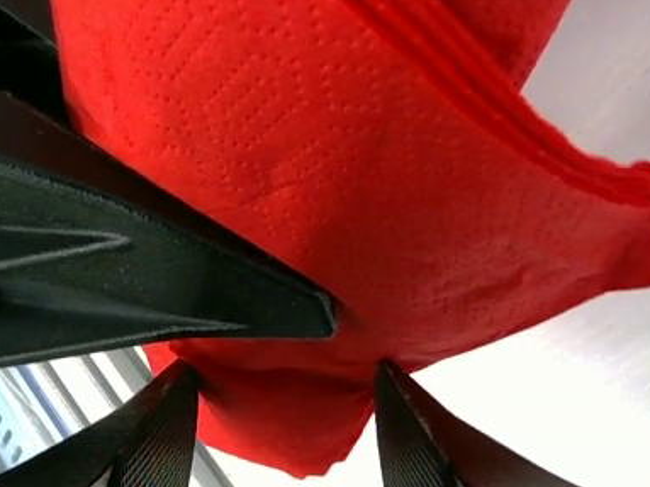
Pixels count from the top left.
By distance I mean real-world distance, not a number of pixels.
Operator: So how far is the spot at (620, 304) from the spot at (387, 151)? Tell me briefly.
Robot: They're about 0.119 m apart.
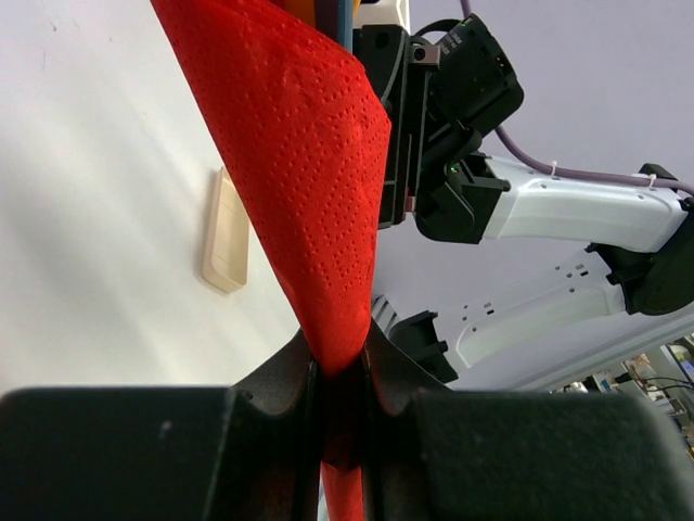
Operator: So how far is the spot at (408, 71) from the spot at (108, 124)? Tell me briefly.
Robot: They're about 0.369 m apart.
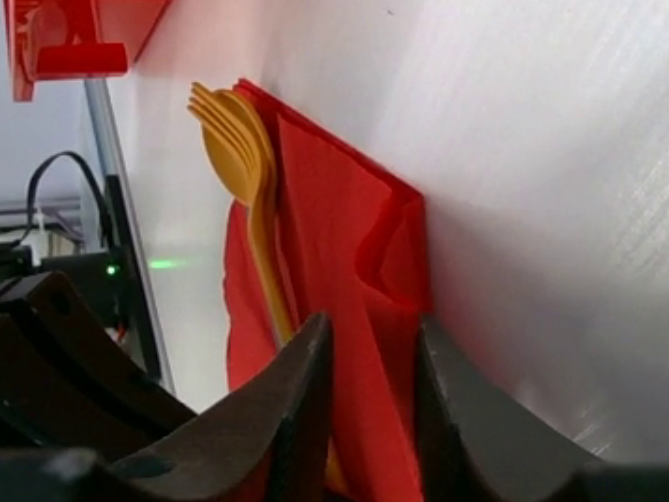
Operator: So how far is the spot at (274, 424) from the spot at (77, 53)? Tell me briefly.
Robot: They're about 0.427 m apart.
